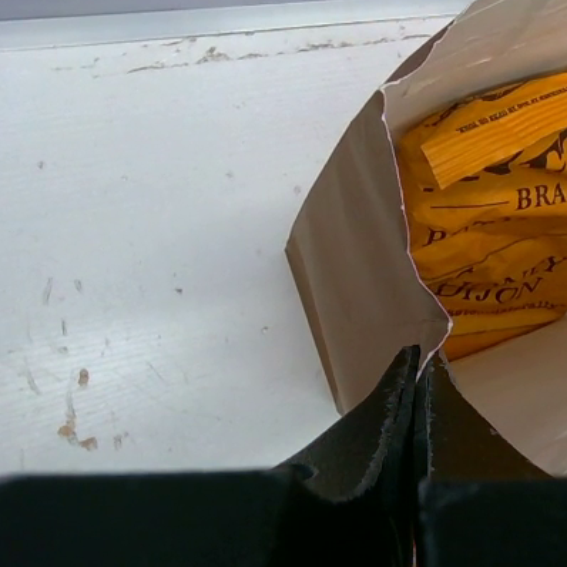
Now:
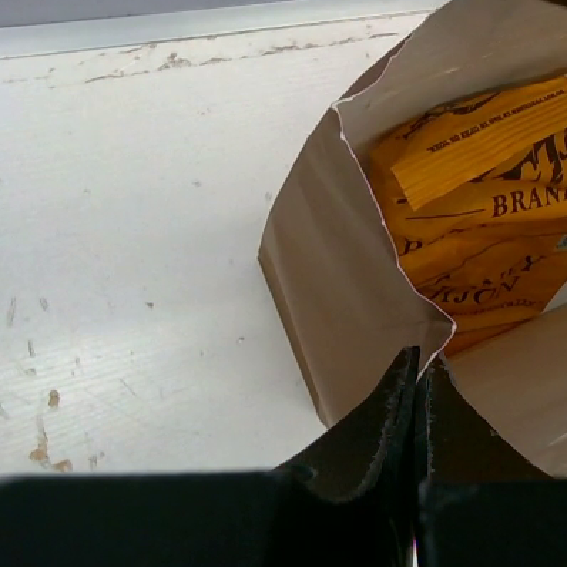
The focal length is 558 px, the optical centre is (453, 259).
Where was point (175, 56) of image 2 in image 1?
[214, 50]
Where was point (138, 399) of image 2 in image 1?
[164, 382]
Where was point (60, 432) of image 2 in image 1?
[88, 410]
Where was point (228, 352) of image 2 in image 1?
[252, 341]
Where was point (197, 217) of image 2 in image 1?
[228, 207]
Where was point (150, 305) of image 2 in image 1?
[179, 291]
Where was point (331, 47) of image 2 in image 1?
[364, 47]
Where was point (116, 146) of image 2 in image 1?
[153, 135]
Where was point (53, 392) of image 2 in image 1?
[83, 371]
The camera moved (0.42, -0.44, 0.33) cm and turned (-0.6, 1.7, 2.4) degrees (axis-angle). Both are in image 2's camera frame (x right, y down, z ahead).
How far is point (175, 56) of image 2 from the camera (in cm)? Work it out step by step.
Match in image 1: (214, 50)
Lens distortion: small
Without the rotation = (214, 50) rotated by (0.6, -1.7, -2.4) degrees = (184, 51)
Shift in x = 184 - 175 = 9 px, too small to triangulate
Depth: about 36.0 cm
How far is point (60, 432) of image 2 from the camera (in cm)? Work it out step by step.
Match in image 1: (88, 410)
Lens distortion: too large to triangulate
Depth: about 30.8 cm
